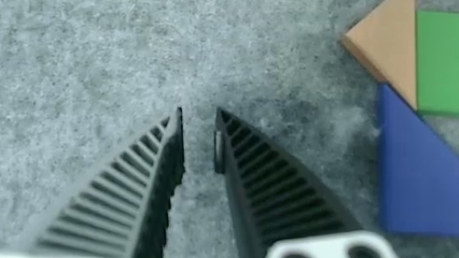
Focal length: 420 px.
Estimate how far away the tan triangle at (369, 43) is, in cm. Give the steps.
Physical size ~ 2.4 cm
Edges: (342, 44), (415, 43)
Apparent size = sqrt((415 - 342)**2 + (44 - 43)**2) = 73 px
Depth = focal length * physical size / apparent size = 420 * 2.4 / 73 = 13.8 cm
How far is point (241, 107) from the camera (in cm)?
15.2
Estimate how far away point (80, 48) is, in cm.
15.8
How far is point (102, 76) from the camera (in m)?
0.16
